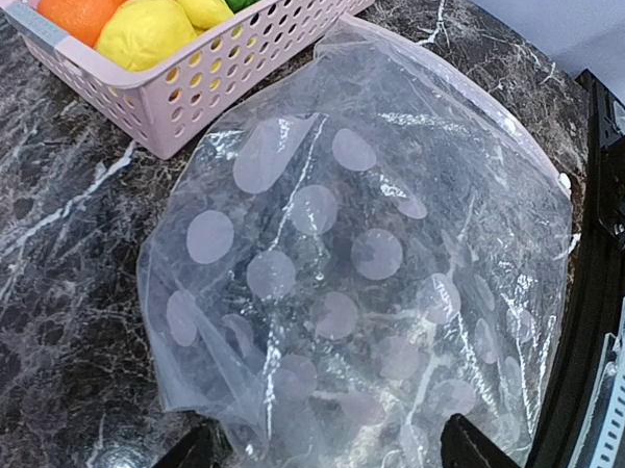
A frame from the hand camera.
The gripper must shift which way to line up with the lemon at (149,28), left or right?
That's left.
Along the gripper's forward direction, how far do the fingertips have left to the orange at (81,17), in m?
0.142 metres along the approach axis.
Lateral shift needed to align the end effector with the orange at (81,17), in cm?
15.9 centimetres to the left, roughly.
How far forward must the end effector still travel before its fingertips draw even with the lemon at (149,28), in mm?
125 millimetres.
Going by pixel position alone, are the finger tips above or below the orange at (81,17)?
In the photo, the finger tips are below the orange at (81,17).
